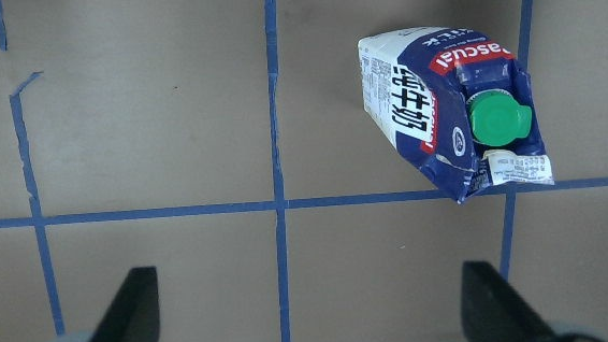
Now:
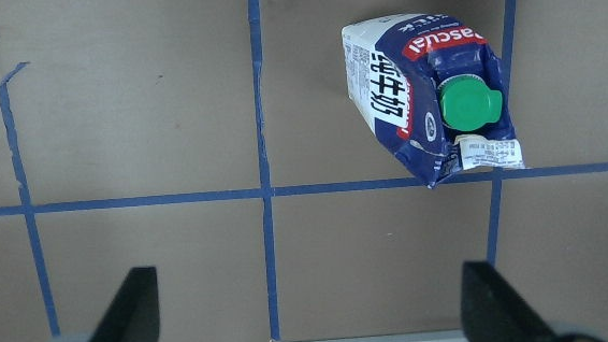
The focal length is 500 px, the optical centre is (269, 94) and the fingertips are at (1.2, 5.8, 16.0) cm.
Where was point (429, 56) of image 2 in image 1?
[457, 71]
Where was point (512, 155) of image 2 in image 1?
[542, 170]
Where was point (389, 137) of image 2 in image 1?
[412, 151]
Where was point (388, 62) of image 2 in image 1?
[411, 76]
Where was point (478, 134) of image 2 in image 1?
[507, 150]
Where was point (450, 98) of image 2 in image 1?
[480, 113]
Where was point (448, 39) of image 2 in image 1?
[476, 54]
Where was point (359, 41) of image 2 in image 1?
[378, 54]
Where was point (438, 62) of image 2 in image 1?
[466, 77]
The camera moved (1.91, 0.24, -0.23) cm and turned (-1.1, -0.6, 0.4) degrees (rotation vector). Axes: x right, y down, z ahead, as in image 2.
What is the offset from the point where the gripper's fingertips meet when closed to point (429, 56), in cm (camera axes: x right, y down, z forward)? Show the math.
Same point in image 1: (457, 71)
Lens distortion: small
Corrected for the turn = (457, 71) rotated by (1.1, 0.6, -0.4) degrees = (463, 60)
Disparity in x = 463 - 429 = 34 px
Pixels from centre = 463 - 269 = 194 px
Depth = (focal length * move right - pixels from centre * move ahead) / disparity = (500 * 1.91 - 194 * (-0.23)) / 34 = (955 - (-44.62)) / 34 = 999.62 / 34 = 29.4 cm
Right of the camera = (x - centre x) * depth / focal length = (429 - 269) * 29.4 / 500 = 9.4 cm
Down from the camera = (y - centre y) * depth / focal length = (56 - 94) * 29.4 / 500 = -2.2 cm
From the fingertips = (right, down, depth) - fingertips = (9.4, -2.2, 29.4) - (1.2, 5.8, 16.0) = (8.2, -8.0, 13.4) cm
Would the fingertips close on that exact spot? no
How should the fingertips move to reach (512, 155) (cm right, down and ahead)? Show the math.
Same point in image 1: (542, 170)
Lens distortion: small
Corrected for the turn = (542, 170) rotated by (1.1, 0.6, -0.4) degrees = (549, 159)
Disparity in x = 549 - 512 = 37 px
Pixels from centre = 549 - 269 = 280 px
Depth = (focal length * move right - pixels from centre * move ahead) / disparity = (500 * 1.91 - 280 * (-0.23)) / 37 = (955 - (-64.4)) / 37 = 1019.4 / 37 = 27.6 cm
Right of the camera = (x - centre x) * depth / focal length = (512 - 269) * 27.6 / 500 = 13.4 cm
Down from the camera = (y - centre y) * depth / focal length = (155 - 94) * 27.6 / 500 = 3.4 cm
From the fingertips = (right, down, depth) - fingertips = (13.4, 3.4, 27.6) - (1.2, 5.8, 16.0) = (12.2, -2.4, 11.6) cm
Would the fingertips close on that exact spot? no
